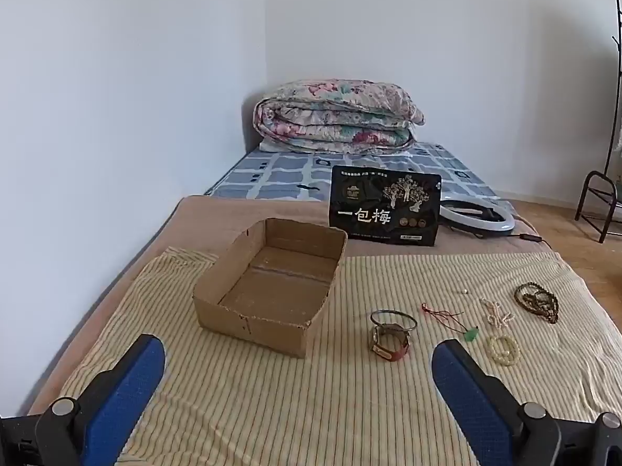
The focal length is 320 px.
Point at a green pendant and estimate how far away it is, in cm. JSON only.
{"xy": [470, 335], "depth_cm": 41.8}
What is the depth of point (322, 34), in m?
1.507
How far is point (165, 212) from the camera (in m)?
0.751
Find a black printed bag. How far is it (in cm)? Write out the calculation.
Location: (385, 205)
Endpoints: (381, 241), (388, 170)
Span in pixels = √((388 - 381)² + (241 - 170)²) = 71 px
Physical span ≈ 15.1 cm
Distance from the camera = focal length · physical span / span in pixels = 320 · 15.1 / 71 = 68.1 cm
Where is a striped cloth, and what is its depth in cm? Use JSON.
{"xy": [293, 415], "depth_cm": 33.1}
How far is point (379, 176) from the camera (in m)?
0.644
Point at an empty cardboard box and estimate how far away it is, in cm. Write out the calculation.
Location: (270, 278)
Endpoints: (215, 261), (327, 296)
Span in pixels = √((327 - 215)² + (296 - 261)²) = 117 px
Physical span ≈ 18.4 cm
Distance from the camera = focal length · physical span / span in pixels = 320 · 18.4 / 117 = 50.3 cm
